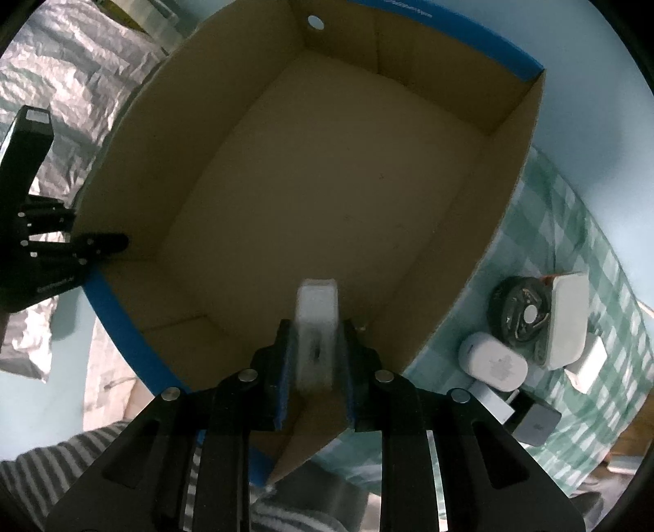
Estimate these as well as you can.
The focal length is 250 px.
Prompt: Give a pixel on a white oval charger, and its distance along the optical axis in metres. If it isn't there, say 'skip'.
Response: (493, 362), 0.161 meters

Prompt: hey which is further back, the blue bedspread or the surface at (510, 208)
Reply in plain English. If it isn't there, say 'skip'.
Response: skip

